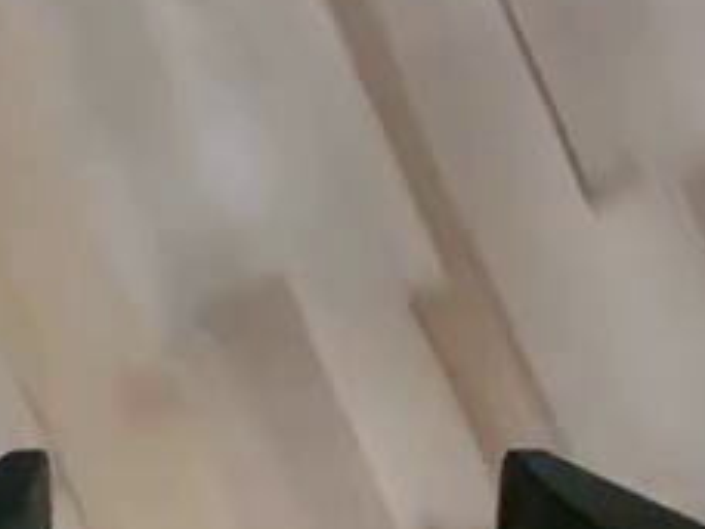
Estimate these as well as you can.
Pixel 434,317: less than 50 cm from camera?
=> Yes
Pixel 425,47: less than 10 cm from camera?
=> No
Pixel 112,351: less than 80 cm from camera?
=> Yes
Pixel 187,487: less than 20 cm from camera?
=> No
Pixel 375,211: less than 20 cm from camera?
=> No
